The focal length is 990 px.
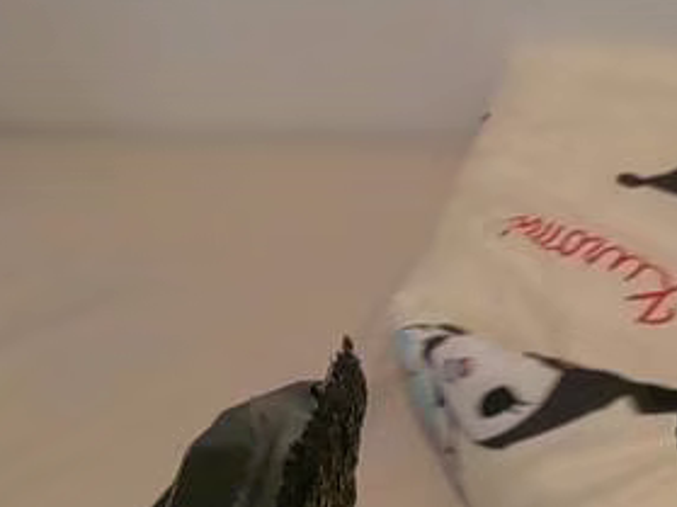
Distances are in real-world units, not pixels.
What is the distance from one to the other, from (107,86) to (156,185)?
0.437ft

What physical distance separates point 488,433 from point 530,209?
0.25 m

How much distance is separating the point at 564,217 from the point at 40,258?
42.6 cm

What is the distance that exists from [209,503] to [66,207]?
0.84 m

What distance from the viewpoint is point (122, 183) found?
0.90 meters

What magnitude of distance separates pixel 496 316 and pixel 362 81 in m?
0.36

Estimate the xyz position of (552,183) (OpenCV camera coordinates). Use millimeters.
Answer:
(153, -50, 710)

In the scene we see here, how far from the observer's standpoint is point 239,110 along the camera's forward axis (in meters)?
0.94

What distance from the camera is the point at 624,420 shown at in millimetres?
423

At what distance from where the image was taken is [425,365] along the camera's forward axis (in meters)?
0.53

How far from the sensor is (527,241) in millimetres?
652

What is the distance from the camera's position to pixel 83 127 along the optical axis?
99.3cm

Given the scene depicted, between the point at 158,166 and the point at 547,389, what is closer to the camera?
the point at 547,389

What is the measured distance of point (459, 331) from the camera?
570 mm

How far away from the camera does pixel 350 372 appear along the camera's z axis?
10.9cm

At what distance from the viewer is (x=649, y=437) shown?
41.2 cm

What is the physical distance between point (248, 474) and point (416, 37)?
2.660 ft

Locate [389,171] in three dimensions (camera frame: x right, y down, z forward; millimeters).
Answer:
(44, -69, 854)

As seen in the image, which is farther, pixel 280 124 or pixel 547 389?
pixel 280 124

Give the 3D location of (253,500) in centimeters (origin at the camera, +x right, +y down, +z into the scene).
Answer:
(-0.6, 1.8, 7.4)

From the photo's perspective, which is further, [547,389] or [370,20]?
[370,20]
